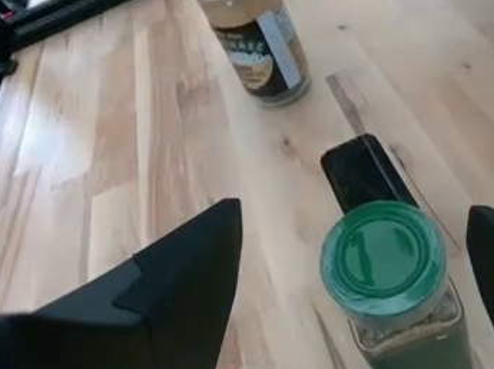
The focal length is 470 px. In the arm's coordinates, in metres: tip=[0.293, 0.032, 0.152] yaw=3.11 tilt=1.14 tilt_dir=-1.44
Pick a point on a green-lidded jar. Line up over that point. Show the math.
Green-lidded jar: at (397, 276)
Spot straight below the gripper: (407, 322)
Error right in the picture ≈ 0.000 m
Error up in the picture ≈ 0.013 m
Picture right, in the arm's axes = (cos(yaw), sin(yaw)) = (cos(3.11), sin(3.11)) = (-1.000, 0.032)
Picture up, in the arm's axes = (-sin(yaw), cos(yaw)) = (-0.032, -1.000)
Move = error right × picture right + error up × picture up = 0.000 × (-1.000, 0.032) + 0.013 × (-0.032, -1.000) = (0.000, -0.013) m
Target = tip + move = (0.293, 0.032) + (0.000, -0.013) = (0.293, 0.019) m
Distance to move = √(0.000² + (-0.013)²) = 0.013 m
Lined up already (within 0.02 m)? 0.013 < 0.02, so yes
